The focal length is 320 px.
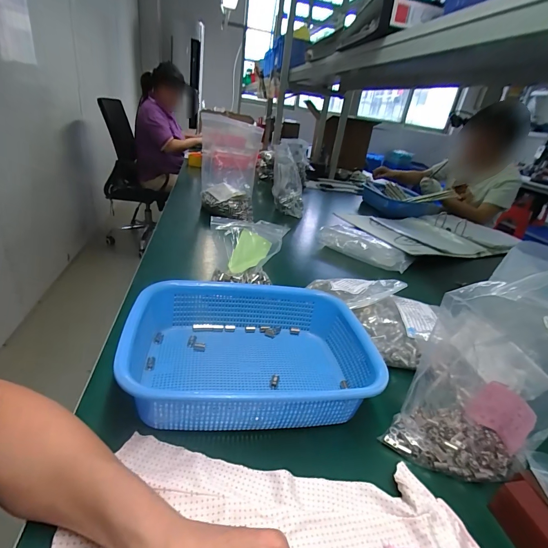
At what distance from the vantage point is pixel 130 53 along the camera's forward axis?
2301 millimetres

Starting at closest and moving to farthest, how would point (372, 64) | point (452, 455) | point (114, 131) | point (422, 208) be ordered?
1. point (452, 455)
2. point (372, 64)
3. point (422, 208)
4. point (114, 131)

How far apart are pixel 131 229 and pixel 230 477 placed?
104.56 inches

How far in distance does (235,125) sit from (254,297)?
8.299 ft

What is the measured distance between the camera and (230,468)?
30.6 cm

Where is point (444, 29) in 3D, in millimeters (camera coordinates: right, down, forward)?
(249, -357, 470)

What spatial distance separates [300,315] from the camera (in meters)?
0.50

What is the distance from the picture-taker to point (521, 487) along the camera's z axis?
29.8cm

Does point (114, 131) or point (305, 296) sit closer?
point (305, 296)

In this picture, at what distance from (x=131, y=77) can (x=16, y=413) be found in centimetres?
252.1

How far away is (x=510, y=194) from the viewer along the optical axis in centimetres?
136.5

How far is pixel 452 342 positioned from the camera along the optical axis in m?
0.44

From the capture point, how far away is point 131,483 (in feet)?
0.75

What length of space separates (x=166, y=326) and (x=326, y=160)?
168.0cm

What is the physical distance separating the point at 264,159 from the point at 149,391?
143.3 cm

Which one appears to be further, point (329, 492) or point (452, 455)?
point (452, 455)

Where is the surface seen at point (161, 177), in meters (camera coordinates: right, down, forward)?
(-0.791, -0.677, 2.268)

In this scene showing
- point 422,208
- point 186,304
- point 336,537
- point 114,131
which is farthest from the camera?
point 114,131

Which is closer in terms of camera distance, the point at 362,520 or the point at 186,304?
the point at 362,520

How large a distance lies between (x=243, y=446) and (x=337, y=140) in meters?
1.71

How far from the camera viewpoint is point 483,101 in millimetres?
1335

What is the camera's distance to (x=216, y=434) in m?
0.33

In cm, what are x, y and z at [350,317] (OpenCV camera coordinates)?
(11.0, 6.2, 46.0)
